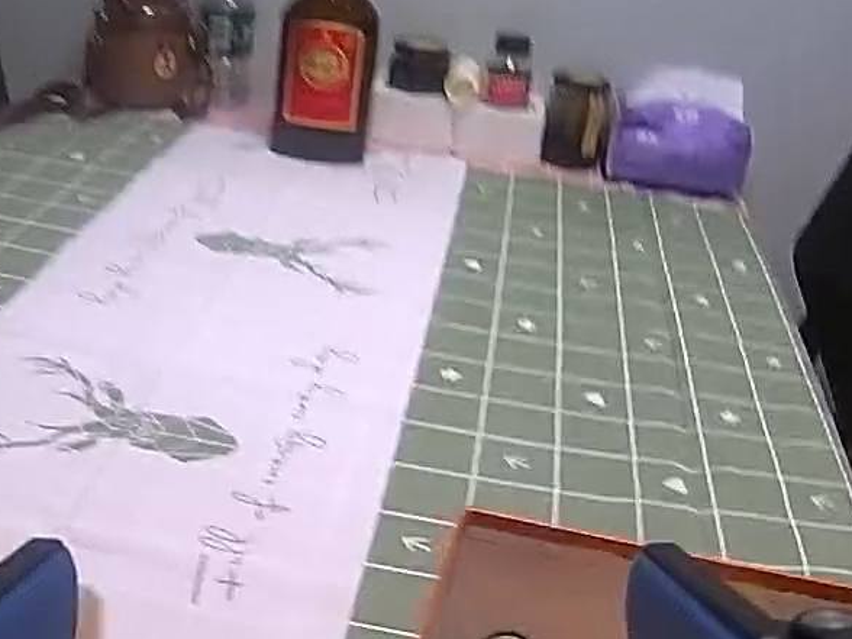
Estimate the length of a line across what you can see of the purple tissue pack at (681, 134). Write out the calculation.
Physical span ≈ 9.5 cm
Opposite edges: (672, 189), (687, 102)
Span in pixels = √((687 − 672)² + (189 − 102)²) = 88 px
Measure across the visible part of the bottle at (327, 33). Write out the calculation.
Physical span ≈ 9.4 cm
Opposite edges: (283, 28), (377, 40)
Span in pixels = √((377 − 283)² + (40 − 28)²) = 95 px
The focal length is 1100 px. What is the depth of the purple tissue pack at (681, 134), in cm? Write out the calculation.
Distance = focal length × physical span ÷ span in pixels = 1100 × 9.5 ÷ 88 = 118.8 cm
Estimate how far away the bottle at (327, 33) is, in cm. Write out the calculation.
Distance = focal length × physical span ÷ span in pixels = 1100 × 9.4 ÷ 95 = 108.8 cm
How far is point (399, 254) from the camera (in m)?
0.911
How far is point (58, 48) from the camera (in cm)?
126.7
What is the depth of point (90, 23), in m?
1.247
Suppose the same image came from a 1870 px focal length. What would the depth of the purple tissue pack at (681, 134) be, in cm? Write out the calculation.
Distance = focal length × physical span ÷ span in pixels = 1870 × 9.5 ÷ 88 = 201.9 cm
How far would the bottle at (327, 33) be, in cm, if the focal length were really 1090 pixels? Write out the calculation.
Distance = focal length × physical span ÷ span in pixels = 1090 × 9.4 ÷ 95 = 107.9 cm
